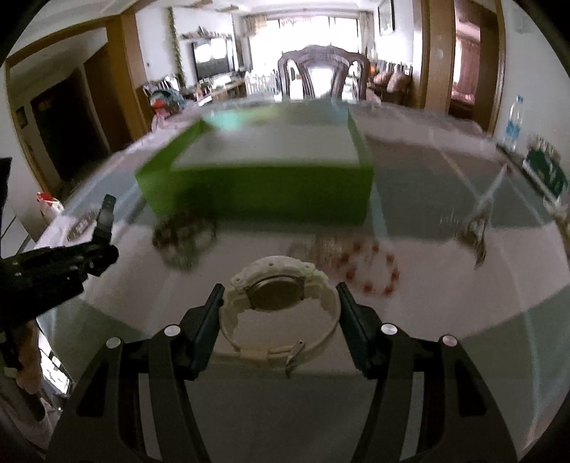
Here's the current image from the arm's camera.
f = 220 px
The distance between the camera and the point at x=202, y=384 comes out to 5.2 inches.
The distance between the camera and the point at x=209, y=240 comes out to 9.4 inches.
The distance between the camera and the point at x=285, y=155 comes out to 13.0 inches.
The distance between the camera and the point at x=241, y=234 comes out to 9.5 inches.
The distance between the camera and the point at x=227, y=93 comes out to 145.9 inches.
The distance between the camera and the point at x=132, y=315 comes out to 6.9 inches.
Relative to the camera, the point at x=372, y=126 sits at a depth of 16.9 inches.
